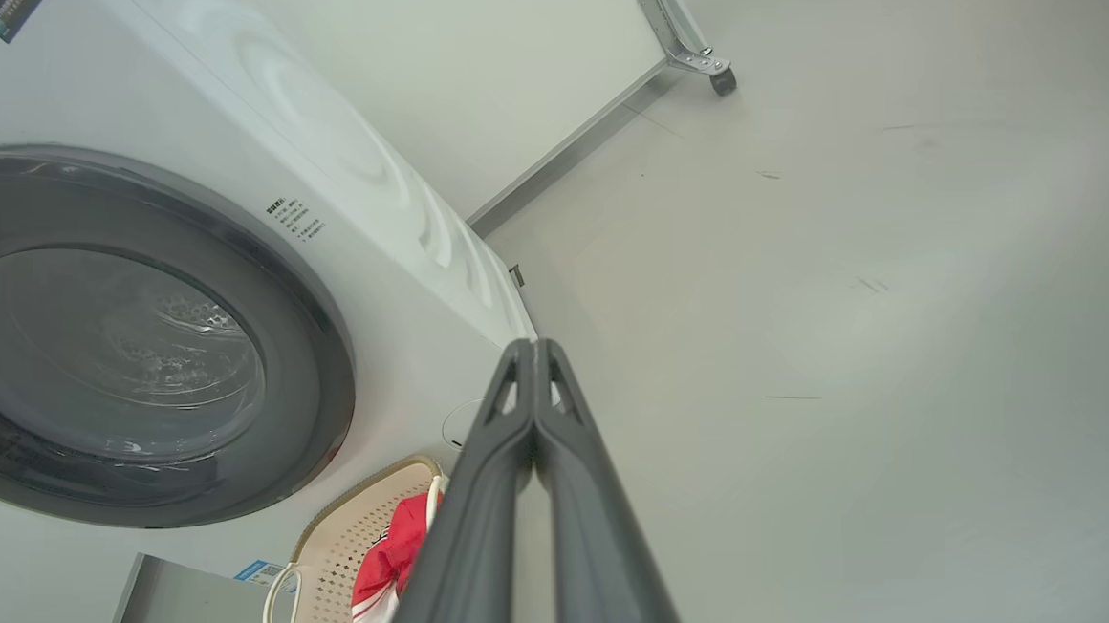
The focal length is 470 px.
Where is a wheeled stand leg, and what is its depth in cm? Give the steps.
Pixel: (696, 61)
Edge pixels: (637, 1), (729, 92)
Span in pixels = sqrt((729 - 637)^2 + (92 - 1)^2) = 129 px
True span: about 26.9 cm
Depth = focal length * true span / span in pixels = 470 * 26.9 / 129 = 98.0 cm
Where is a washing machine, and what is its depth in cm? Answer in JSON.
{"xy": [216, 314], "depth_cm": 51.9}
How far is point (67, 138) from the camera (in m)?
0.367
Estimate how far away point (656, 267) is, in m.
0.794
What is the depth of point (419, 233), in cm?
65.6
